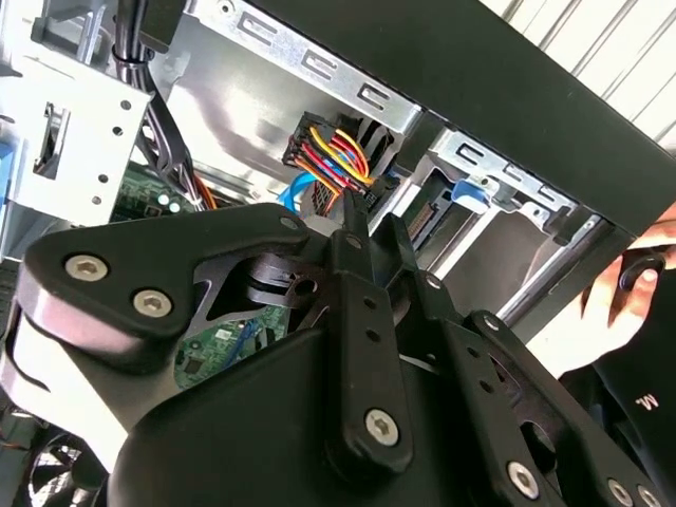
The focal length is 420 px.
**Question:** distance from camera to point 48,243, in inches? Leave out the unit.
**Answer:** 2.8

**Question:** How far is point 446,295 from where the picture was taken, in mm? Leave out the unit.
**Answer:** 133

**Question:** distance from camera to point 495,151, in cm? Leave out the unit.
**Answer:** 16.5

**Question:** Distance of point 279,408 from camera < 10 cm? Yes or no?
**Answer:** yes

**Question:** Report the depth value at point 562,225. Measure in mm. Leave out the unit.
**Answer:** 196

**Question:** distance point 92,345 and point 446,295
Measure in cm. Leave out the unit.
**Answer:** 9.9

